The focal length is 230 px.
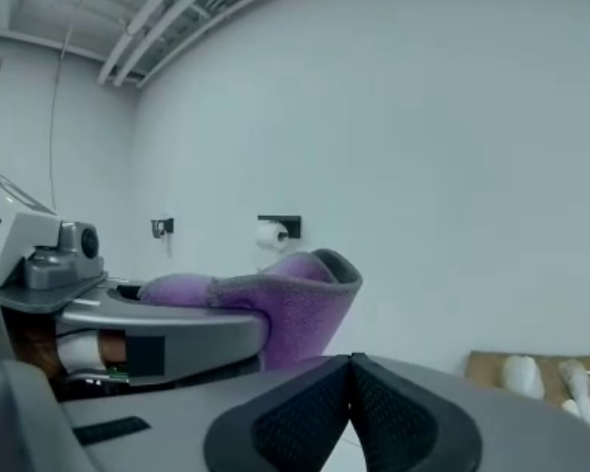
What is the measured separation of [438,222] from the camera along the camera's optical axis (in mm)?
657

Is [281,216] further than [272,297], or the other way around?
[281,216]

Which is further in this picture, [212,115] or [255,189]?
[212,115]

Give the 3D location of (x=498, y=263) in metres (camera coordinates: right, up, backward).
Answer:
(0.641, -0.087, -0.540)

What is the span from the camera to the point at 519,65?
0.434 meters

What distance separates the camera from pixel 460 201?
0.609m

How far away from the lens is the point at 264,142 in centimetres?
108.8

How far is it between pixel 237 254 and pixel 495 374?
1.224 metres

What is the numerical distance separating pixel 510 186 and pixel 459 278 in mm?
354

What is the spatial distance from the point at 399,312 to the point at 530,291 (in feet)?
1.539

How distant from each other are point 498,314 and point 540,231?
313mm

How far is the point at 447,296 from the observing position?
0.643 m

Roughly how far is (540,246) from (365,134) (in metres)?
0.735

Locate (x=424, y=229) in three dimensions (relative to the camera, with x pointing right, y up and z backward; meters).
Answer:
(0.435, 0.022, -0.685)

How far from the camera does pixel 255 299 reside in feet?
0.420

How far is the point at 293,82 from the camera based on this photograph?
982mm

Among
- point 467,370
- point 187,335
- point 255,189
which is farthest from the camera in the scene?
point 255,189

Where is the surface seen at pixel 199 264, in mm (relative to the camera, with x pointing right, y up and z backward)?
(-612, -179, -1462)

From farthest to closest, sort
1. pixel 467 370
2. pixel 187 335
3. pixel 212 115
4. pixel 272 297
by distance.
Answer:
pixel 212 115 > pixel 467 370 > pixel 272 297 > pixel 187 335

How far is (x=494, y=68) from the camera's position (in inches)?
19.41

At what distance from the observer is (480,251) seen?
0.576 meters

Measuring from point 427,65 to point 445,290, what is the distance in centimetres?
83.6

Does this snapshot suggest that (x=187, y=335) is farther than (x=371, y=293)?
No
